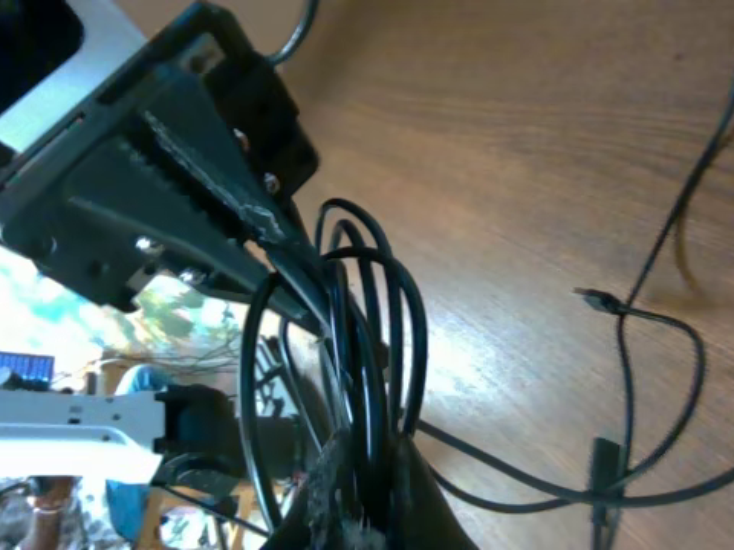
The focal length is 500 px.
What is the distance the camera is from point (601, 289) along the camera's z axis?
29.0 cm

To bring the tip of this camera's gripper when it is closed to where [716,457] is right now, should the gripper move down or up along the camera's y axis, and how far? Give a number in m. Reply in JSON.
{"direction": "down", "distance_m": 0.051}

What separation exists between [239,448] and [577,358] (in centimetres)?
31.2

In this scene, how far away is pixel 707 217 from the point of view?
248 mm

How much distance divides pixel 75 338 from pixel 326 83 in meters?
2.28

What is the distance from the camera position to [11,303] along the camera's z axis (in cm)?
231.2

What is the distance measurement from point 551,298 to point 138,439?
13.28 inches

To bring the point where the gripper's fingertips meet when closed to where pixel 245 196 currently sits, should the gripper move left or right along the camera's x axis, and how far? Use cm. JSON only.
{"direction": "left", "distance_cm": 3.5}

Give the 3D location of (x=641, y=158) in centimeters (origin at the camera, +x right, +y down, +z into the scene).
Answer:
(16.1, -6.9, 28.5)

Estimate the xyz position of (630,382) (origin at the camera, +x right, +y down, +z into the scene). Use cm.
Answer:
(14.4, 5.9, 26.5)

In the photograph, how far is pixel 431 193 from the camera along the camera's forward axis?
1.481 ft

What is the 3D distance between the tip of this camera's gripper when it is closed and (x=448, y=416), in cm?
29.7

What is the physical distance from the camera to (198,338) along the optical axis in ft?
8.89

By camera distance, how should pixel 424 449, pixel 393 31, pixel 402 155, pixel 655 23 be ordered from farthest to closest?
pixel 393 31 → pixel 402 155 → pixel 424 449 → pixel 655 23

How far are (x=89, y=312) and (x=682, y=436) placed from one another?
268.9 cm

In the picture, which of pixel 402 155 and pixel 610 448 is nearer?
pixel 610 448

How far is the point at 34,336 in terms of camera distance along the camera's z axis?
2371 millimetres

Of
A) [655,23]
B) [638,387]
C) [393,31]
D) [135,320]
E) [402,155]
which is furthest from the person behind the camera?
[135,320]

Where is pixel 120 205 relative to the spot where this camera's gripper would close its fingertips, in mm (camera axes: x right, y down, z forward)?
(-70, -54, 42)

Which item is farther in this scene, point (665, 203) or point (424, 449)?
point (424, 449)

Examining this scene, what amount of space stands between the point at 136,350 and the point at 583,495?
2.67m

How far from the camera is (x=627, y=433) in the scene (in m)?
0.26

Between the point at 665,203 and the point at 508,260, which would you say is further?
the point at 508,260

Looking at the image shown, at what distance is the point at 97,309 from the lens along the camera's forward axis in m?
2.47

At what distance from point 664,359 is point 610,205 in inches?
3.80

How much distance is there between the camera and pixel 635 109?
294 mm

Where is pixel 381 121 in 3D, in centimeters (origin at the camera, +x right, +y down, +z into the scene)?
(1.7, -17.2, 55.6)
